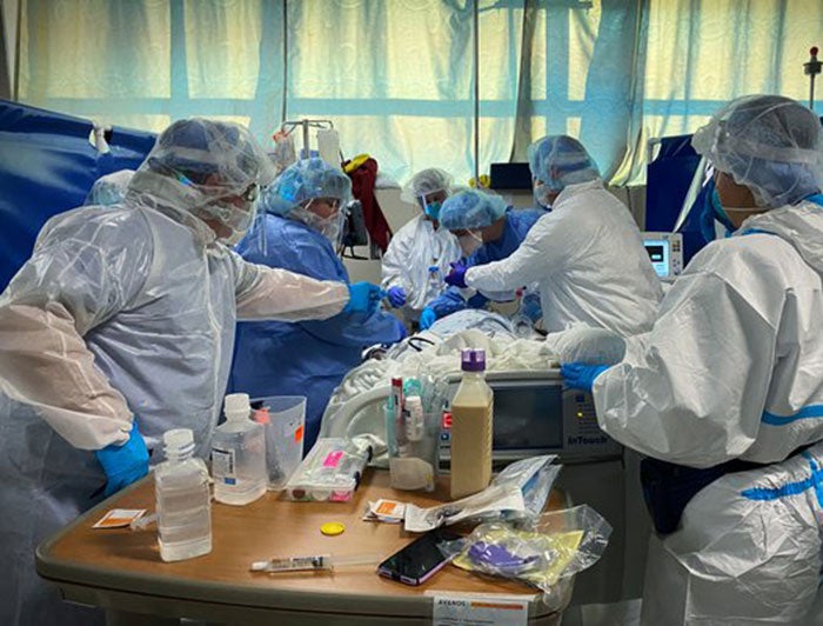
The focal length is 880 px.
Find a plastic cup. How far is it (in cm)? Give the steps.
Location: (281, 434)
Edges: (281, 395), (282, 487)
Span in pixels = √((282 - 281)² + (487 - 395)²) = 92 px
Actual span ≈ 14.4 cm
Depth = focal length · actual span / span in pixels = 880 · 14.4 / 92 = 137.7 cm
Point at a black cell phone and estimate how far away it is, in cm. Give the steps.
Location: (417, 558)
Edges: (386, 577), (457, 534)
Span in pixels = √((457 - 386)² + (577 - 534)²) = 83 px
Actual span ≈ 10.6 cm
Depth = focal length · actual span / span in pixels = 880 · 10.6 / 83 = 112.4 cm
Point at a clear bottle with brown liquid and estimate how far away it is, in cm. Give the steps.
Location: (472, 427)
Edges: (468, 494), (475, 350)
Span in pixels = √((475 - 468)² + (494 - 350)²) = 144 px
Actual span ≈ 21.0 cm
Depth = focal length · actual span / span in pixels = 880 · 21.0 / 144 = 128.3 cm
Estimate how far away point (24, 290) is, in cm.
134.0
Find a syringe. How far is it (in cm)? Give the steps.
Location: (313, 563)
Edges: (249, 567), (379, 558)
Span in pixels = √((379 - 249)² + (567 - 558)²) = 130 px
Actual span ≈ 16.6 cm
Depth = focal length · actual span / span in pixels = 880 · 16.6 / 130 = 112.4 cm
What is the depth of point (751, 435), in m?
1.319
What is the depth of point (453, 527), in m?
1.220
